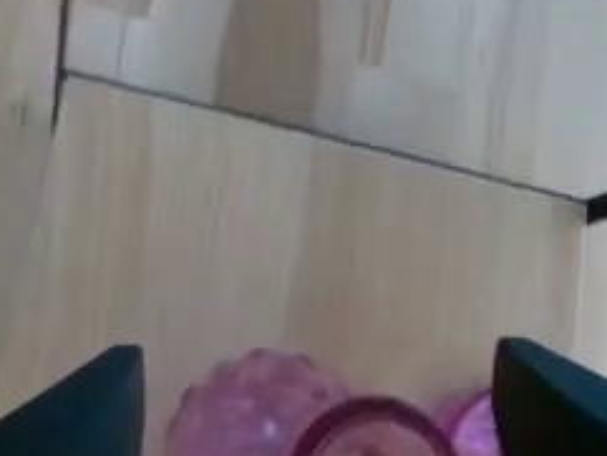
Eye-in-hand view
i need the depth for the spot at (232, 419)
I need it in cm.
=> 26.1cm
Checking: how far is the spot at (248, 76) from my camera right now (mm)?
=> 335mm
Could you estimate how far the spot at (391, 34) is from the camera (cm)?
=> 36.0cm
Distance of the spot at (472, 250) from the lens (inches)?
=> 11.8in
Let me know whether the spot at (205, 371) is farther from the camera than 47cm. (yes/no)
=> No
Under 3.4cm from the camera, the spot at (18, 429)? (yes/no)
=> No
